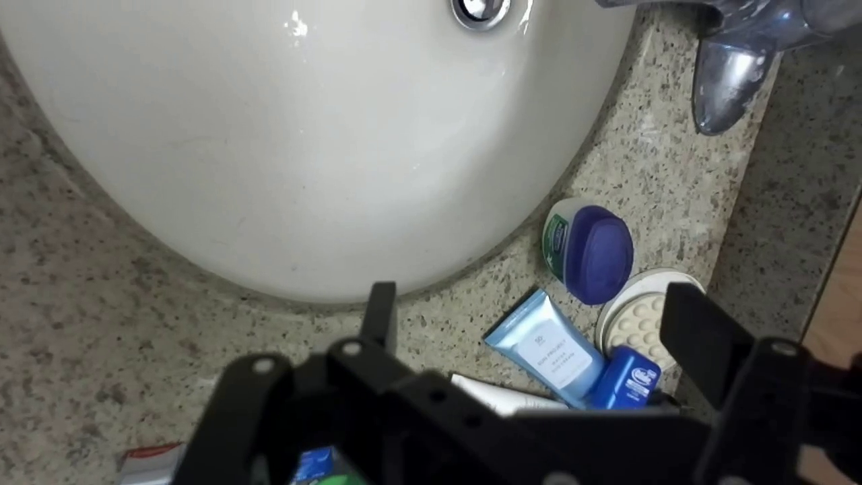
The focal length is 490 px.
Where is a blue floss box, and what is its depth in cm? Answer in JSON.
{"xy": [626, 378], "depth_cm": 34.2}
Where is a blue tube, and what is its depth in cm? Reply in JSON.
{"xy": [552, 347], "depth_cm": 33.9}
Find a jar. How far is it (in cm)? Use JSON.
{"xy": [598, 254], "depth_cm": 27.2}
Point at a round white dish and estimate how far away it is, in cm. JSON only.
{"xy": [640, 316], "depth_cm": 34.7}
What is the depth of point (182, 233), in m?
0.283
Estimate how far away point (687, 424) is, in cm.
9.3
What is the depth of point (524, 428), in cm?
8.2
